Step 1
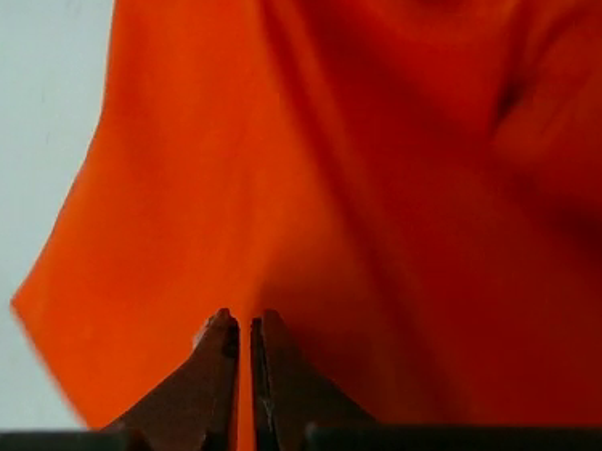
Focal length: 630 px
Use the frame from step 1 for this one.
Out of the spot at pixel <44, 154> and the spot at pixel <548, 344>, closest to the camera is the spot at pixel <548, 344>.
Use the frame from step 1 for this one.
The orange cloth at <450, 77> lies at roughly one hundred thirty-three millimetres from the camera.
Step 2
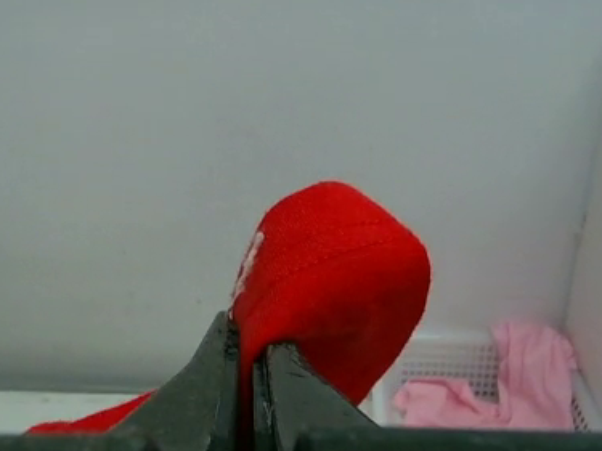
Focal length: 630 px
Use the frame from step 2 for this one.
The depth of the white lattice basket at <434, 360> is nine hundred nine millimetres.
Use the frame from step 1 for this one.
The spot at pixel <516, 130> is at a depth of one hundred twenty-seven millimetres.
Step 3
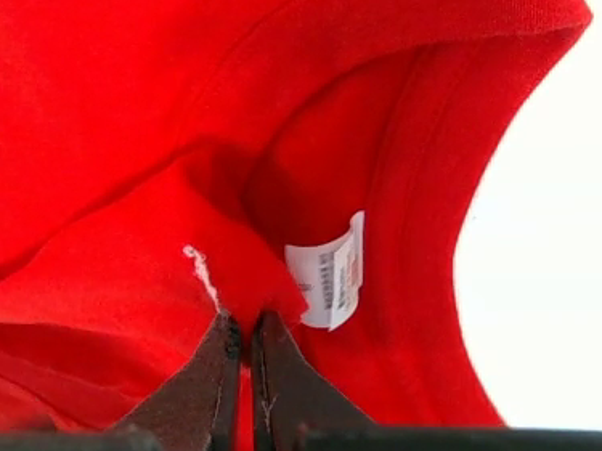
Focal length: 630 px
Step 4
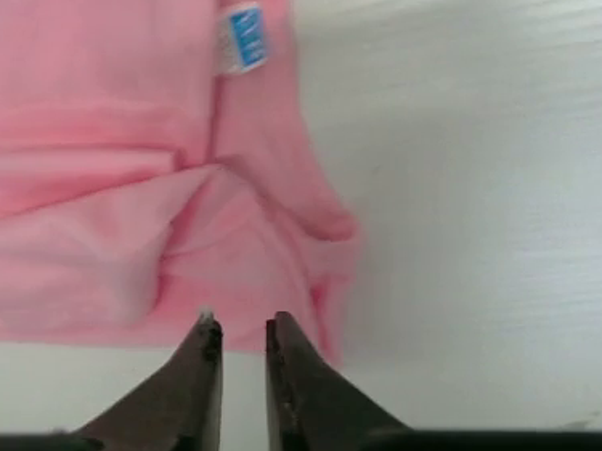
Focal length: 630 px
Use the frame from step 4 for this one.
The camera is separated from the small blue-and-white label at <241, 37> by two hundred forty-one millimetres.
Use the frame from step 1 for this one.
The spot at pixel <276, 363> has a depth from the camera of one hundred eight millimetres.
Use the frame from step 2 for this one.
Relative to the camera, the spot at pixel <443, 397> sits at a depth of eight hundred eighty millimetres.
